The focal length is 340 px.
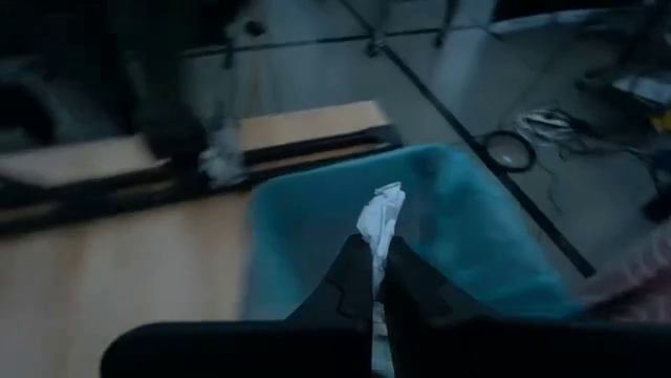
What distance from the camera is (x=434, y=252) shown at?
0.317 meters

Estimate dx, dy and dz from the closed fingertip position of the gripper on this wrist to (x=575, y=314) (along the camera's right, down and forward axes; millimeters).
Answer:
(143, 61, 109)

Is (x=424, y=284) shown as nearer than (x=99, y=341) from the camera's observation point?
Yes

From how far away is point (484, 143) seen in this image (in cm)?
184.6

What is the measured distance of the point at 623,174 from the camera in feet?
5.784

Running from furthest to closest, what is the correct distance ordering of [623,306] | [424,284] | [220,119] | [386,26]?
[386,26] > [623,306] > [220,119] > [424,284]

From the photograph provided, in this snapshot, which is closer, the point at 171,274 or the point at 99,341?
the point at 99,341

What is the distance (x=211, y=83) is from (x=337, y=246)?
2.051 metres

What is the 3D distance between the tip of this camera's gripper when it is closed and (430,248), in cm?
23.3

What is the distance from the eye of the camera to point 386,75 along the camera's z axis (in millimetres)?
2282

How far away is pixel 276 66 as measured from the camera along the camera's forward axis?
7.455 ft

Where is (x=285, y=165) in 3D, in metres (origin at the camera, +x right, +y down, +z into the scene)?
(-0.092, -0.045, 0.599)

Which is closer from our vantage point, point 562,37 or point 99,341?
point 99,341

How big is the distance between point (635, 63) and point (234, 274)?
289.1cm

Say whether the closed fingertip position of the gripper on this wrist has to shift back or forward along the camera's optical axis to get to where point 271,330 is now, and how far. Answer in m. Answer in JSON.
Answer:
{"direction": "back", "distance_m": 0.073}

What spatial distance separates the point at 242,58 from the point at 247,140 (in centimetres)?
191.5

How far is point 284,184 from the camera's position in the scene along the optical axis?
0.917 ft

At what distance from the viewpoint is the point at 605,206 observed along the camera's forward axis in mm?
1615

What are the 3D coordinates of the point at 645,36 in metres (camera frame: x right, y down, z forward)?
(1.999, -1.006, 2.204)

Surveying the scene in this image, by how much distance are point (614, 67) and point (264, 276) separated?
289.9 cm

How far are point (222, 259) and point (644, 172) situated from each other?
2213 mm

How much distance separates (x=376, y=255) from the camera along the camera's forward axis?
88 millimetres

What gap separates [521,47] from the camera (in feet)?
8.707

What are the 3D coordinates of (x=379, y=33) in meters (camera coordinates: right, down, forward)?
(0.292, -1.130, 2.438)

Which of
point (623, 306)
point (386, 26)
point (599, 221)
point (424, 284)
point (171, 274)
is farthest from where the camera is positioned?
point (386, 26)

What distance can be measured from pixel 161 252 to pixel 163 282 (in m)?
0.049

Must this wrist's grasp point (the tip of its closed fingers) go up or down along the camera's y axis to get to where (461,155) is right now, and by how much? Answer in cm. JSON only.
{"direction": "up", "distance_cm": 5.0}
